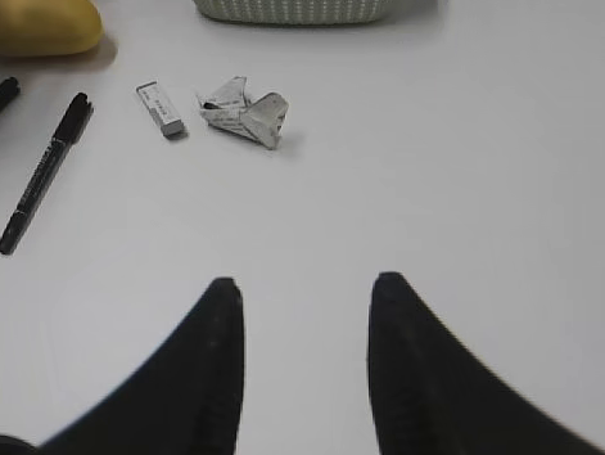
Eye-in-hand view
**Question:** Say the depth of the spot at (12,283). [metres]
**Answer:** 0.390 m

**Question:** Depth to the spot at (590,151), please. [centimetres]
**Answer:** 44.2 cm

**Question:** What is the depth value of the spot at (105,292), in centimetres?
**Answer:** 38.5 cm

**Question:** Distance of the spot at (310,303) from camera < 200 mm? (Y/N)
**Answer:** N

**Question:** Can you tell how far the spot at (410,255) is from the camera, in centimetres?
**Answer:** 39.6 cm

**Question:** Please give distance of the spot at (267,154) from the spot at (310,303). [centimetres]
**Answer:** 12.2 cm

